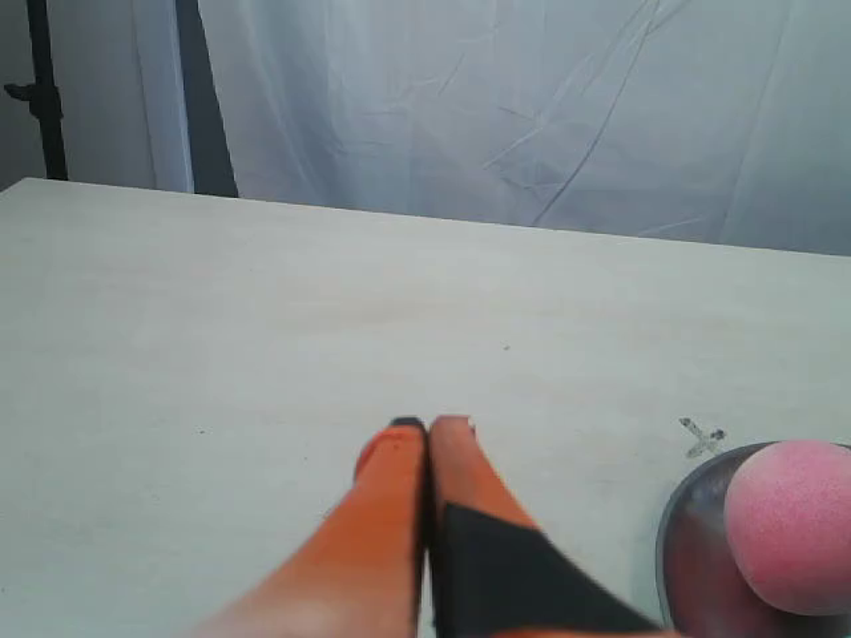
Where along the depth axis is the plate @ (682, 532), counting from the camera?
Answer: 33.7cm
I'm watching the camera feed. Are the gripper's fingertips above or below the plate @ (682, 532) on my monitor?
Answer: above
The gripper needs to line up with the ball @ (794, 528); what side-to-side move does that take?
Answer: 15.9cm right
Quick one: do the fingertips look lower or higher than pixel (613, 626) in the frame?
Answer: higher
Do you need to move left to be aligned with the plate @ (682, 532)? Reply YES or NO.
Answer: NO
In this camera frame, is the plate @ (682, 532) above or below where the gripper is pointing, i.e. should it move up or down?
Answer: down
